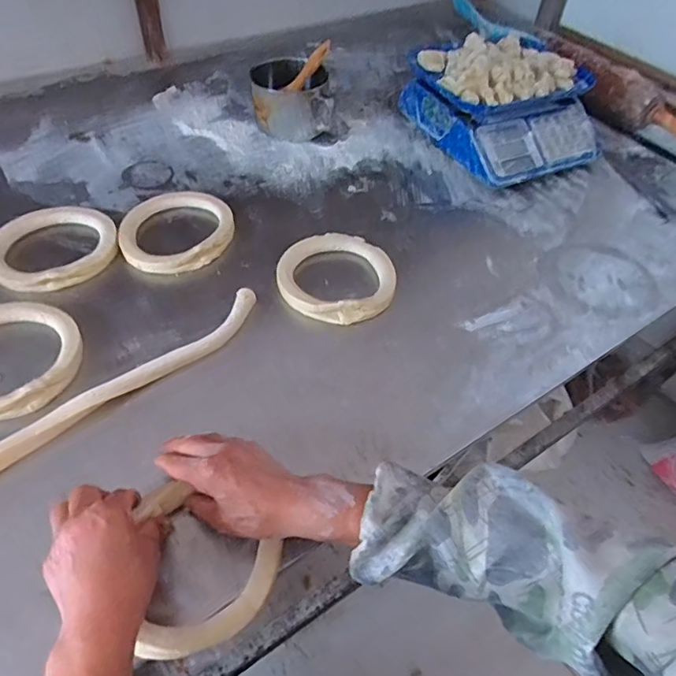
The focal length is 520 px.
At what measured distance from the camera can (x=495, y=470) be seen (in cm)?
42.8

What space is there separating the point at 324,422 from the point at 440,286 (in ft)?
0.91

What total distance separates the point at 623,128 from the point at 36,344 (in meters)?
1.01

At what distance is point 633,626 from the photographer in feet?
1.06

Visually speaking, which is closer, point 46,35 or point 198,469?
point 198,469

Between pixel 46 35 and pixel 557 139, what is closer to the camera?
pixel 557 139

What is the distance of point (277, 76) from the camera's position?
94.9cm

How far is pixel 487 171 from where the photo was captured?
33.59 inches

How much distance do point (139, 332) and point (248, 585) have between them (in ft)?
1.12

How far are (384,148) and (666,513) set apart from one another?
3.857ft

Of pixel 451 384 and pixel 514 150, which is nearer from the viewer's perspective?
pixel 451 384

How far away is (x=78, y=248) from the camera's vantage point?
74.0 centimetres

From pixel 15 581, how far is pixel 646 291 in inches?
31.93

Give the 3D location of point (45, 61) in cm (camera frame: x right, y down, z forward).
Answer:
(-64.6, -61.1, 115.1)

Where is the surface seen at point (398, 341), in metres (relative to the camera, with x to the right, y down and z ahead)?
(0.075, 0.004, 0.652)

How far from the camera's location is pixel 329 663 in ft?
3.70

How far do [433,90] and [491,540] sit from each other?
77.4cm

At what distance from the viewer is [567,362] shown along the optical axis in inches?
25.85

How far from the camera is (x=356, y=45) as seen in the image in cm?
121.2

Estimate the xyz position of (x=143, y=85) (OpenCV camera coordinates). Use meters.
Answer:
(-0.401, -0.522, 1.077)

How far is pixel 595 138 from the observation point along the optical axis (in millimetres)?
894

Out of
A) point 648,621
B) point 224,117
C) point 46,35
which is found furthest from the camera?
point 46,35

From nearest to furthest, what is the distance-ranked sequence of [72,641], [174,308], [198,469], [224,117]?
1. [72,641]
2. [198,469]
3. [174,308]
4. [224,117]
